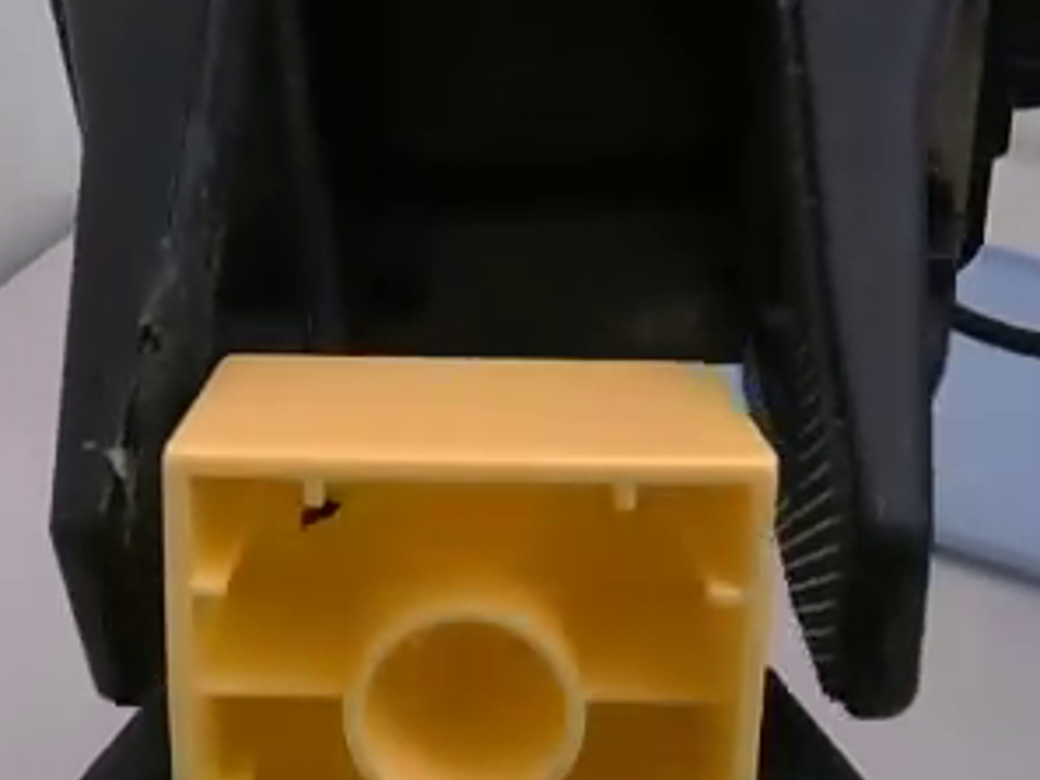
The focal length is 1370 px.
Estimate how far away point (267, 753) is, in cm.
7.5
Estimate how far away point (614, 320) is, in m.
0.152
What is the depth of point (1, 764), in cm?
39.0
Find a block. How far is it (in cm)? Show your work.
Position in the image: (474, 585)
Edges: (173, 720), (758, 720)
Apparent span = 758 - 173 = 585 px
Actual span ≈ 3.1 cm
Depth = focal length · actual span / apparent span = 1370 · 3.1 / 585 = 7.3 cm
